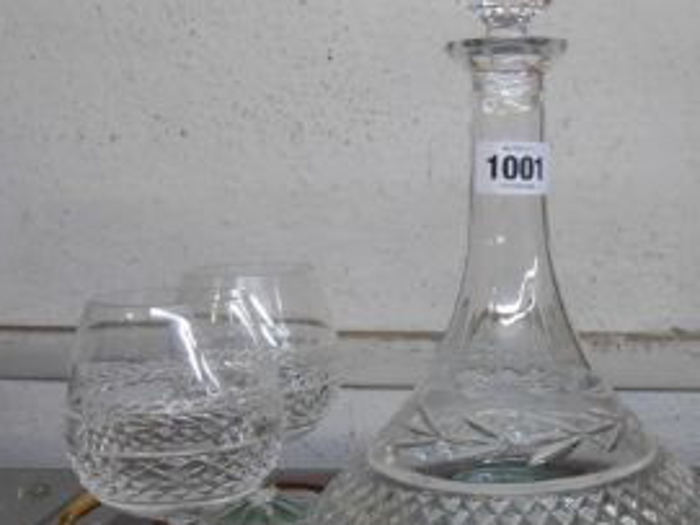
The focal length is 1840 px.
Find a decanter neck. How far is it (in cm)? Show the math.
Position in the image: (510, 205)
Endpoints: (507, 40), (515, 358)
Size in pixels = √((515 − 507)² + (358 − 40)²) = 318 px
Real size ≈ 12.5 cm
Depth = focal length × real size ÷ size in pixels = 1840 × 12.5 ÷ 318 = 72.3 cm
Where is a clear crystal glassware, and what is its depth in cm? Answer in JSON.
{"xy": [512, 381], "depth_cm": 72.6}
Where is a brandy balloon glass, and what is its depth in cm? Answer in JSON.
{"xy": [174, 438], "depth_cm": 69.4}
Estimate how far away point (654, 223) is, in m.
0.92
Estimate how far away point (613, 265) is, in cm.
92.4
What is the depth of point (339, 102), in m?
0.91
